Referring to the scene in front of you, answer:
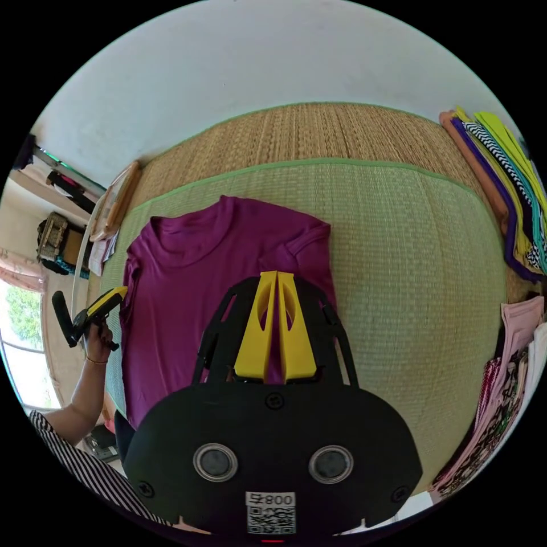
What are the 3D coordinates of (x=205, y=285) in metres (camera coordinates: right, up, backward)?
(-0.101, -0.012, -0.221)

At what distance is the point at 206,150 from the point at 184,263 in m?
0.29

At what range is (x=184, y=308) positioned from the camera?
0.742 ft

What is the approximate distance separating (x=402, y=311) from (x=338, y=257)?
99 millimetres

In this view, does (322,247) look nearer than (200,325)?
Yes

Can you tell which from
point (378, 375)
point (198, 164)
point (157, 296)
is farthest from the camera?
point (198, 164)

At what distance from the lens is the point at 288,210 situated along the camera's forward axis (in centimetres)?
20.2

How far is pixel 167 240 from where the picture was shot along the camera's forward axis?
0.26 meters

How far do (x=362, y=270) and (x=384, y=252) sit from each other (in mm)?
38

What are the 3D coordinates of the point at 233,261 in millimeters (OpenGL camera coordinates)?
(-56, 21, -214)

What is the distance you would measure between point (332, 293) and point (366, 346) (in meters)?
0.07

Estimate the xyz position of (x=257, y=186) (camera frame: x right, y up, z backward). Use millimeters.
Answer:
(-28, 144, -230)

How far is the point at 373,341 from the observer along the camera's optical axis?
0.488 ft

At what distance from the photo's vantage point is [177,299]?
23.3 cm

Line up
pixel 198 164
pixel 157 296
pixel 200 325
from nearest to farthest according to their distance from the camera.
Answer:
pixel 200 325 < pixel 157 296 < pixel 198 164

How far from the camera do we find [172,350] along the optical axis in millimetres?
220

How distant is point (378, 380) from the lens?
137 mm

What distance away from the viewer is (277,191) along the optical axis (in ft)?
0.72

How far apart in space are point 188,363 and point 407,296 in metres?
0.31

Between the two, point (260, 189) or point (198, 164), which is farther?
point (198, 164)

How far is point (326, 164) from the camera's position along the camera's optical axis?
0.20m

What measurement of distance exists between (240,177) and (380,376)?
0.36m

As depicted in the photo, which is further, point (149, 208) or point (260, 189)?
point (149, 208)
